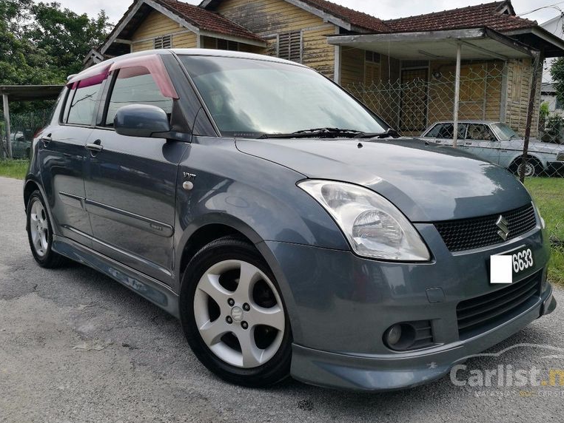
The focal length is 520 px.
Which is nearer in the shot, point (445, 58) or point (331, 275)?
point (331, 275)

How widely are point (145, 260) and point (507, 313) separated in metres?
1.94

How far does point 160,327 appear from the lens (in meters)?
3.20

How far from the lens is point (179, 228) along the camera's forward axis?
265 cm

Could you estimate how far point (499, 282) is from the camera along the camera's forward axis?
223 centimetres

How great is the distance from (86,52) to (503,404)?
4445 cm

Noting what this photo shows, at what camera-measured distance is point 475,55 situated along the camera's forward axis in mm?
15453

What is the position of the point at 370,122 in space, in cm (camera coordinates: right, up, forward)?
(59, 59, 347)

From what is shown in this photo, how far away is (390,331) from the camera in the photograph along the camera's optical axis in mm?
2075

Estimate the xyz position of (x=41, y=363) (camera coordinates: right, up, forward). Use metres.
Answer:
(-1.26, -0.79, 2.72)

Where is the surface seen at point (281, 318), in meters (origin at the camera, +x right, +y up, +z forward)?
(0.00, -0.46, 2.24)

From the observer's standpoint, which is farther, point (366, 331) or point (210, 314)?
point (210, 314)

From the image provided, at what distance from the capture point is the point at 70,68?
126ft

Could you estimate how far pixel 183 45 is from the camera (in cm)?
1869

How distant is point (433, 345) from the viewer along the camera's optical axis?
210 cm

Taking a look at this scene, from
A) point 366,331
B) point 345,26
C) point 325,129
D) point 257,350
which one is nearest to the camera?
point 366,331

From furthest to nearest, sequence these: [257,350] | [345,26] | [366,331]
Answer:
1. [345,26]
2. [257,350]
3. [366,331]

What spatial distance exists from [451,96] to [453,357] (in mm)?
16545

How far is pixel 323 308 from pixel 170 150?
128 centimetres

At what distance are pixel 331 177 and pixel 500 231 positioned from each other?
809mm

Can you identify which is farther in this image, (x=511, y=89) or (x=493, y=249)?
(x=511, y=89)

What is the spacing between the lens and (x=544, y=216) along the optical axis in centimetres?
611

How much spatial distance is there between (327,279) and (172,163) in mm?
1151
